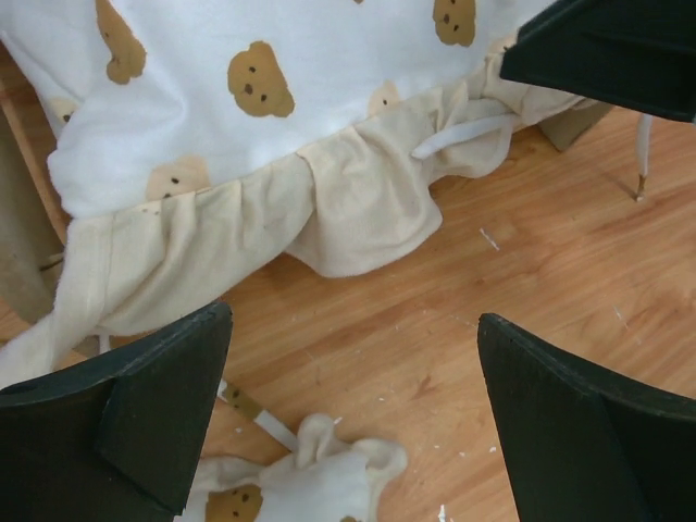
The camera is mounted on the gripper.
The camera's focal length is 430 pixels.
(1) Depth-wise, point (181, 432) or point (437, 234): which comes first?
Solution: point (181, 432)
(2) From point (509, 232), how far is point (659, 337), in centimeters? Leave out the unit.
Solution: 17.6
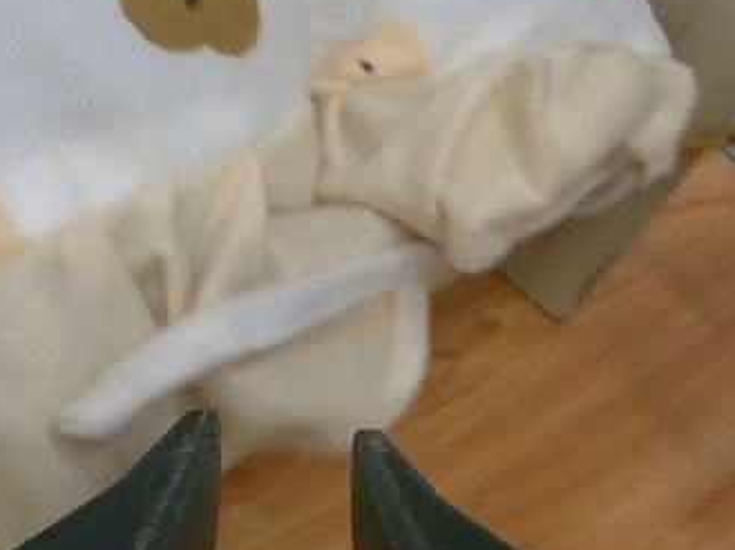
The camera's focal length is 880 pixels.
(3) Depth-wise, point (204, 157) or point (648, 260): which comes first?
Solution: point (204, 157)
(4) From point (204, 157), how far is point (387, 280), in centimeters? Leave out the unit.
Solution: 5.4
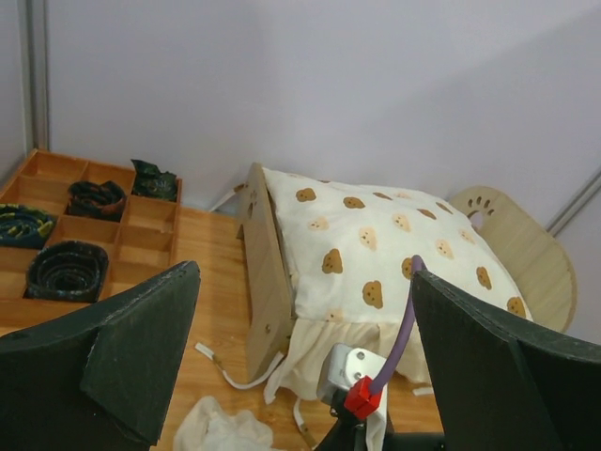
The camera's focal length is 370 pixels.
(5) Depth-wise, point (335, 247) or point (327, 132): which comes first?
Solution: point (335, 247)
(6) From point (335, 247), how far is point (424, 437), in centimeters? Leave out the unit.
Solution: 27.9
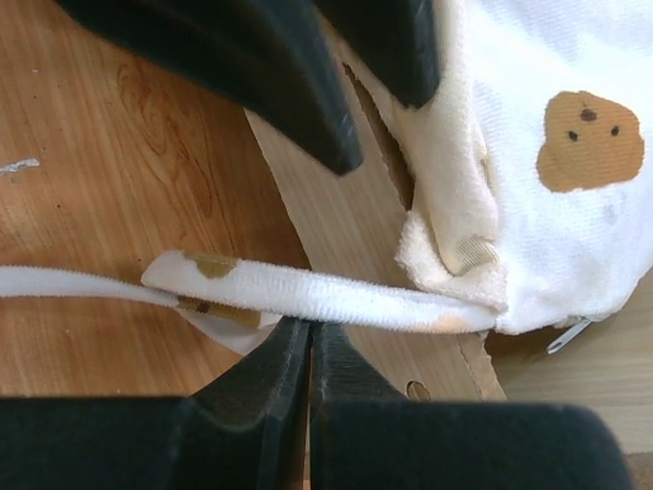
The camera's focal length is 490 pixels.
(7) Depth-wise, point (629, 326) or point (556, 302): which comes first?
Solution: point (556, 302)
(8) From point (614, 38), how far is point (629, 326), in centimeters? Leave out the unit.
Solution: 10.5
